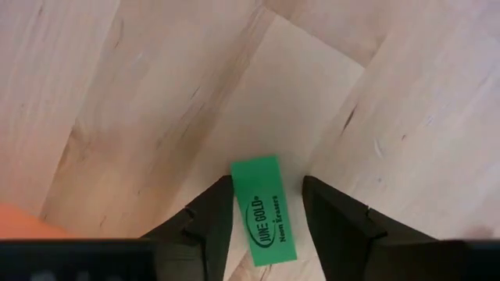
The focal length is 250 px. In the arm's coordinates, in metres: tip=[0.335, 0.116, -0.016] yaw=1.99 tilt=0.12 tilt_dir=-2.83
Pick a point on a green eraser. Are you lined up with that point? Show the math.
Green eraser: at (264, 208)
Spot straight below the gripper: (272, 185)
Gap right in the picture ≈ -0.004 m
Gap up in the picture ≈ -0.006 m
Picture right, in the arm's axes = (cos(yaw), sin(yaw)) = (cos(1.99), sin(1.99)) = (-0.407, 0.913)
Picture up, in the arm's axes = (-sin(yaw), cos(yaw)) = (-0.913, -0.407)
Move = gap right * picture right + gap up * picture up = -0.004 * (-0.407, 0.913) + (-0.006) * (-0.913, -0.407) = (0.007, -0.001) m
Target = tip + move = (0.335, 0.116) + (0.007, -0.001) = (0.342, 0.115) m
Length of the move = sqrt(0.007^2 + (-0.001)^2) = 0.007 m
Lined up (within 0.02 m)? 0.007 < 0.02, so yes
